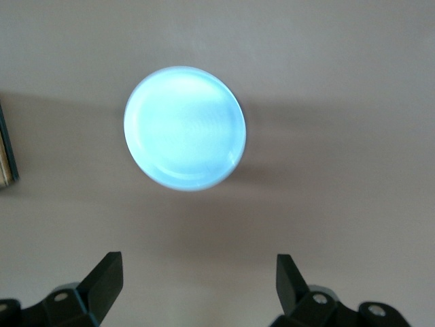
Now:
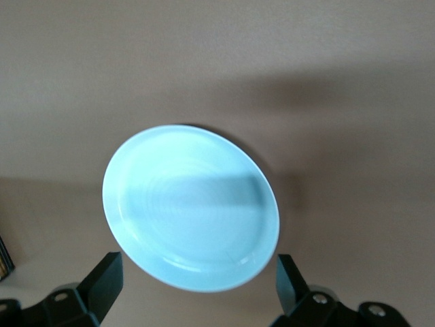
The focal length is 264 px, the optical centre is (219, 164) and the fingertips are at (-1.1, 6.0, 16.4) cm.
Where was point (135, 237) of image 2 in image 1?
[142, 149]
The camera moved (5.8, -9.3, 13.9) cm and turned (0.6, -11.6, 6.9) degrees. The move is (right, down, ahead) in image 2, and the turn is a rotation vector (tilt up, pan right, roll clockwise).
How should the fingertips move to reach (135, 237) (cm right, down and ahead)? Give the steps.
Match in image 1: (142, 149)
Lens distortion: small
Corrected for the turn = (142, 149) rotated by (-0.6, 11.6, -6.9) degrees = (196, 158)
Shift in y = 158 - 237 = -79 px
Pixels from centre = 158 - 164 = -6 px
Depth = (focal length * move down - pixels from centre * move ahead) / shift = (264 * (-9.3) - (-6) * 13.9) / (-79) = (-2455.2 - (-83.4)) / (-79) = -2371.8 / (-79) = 30.0 cm
Right of the camera = (x - centre x) * depth / focal length = (135 - 219) * 30.0 / 264 = -9.5 cm
Down from the camera = (y - centre y) * depth / focal length = (237 - 164) * 30.0 / 264 = 8.3 cm
From the fingertips = (right, down, depth) - fingertips = (-9.5, 8.3, 30.0) - (-1.1, 6.0, 16.4) = (-8.4, 2.3, 13.6) cm
Between the fingers? no
